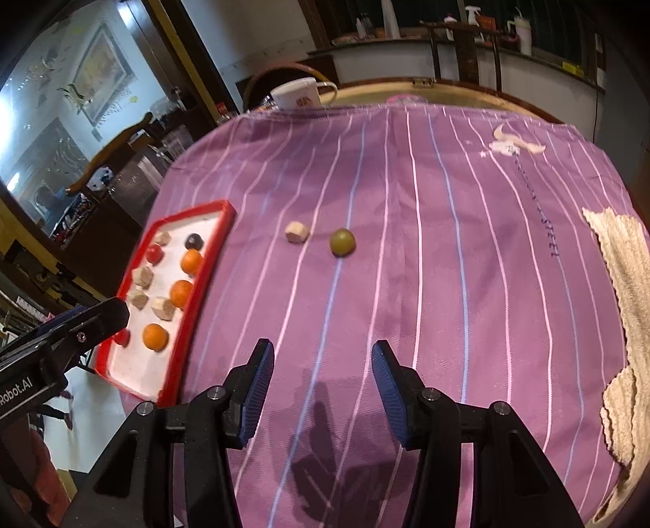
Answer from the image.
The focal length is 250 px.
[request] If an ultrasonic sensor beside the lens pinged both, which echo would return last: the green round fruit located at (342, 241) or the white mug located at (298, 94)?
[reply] The white mug.
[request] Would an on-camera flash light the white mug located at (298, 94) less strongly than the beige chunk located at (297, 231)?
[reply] Yes.
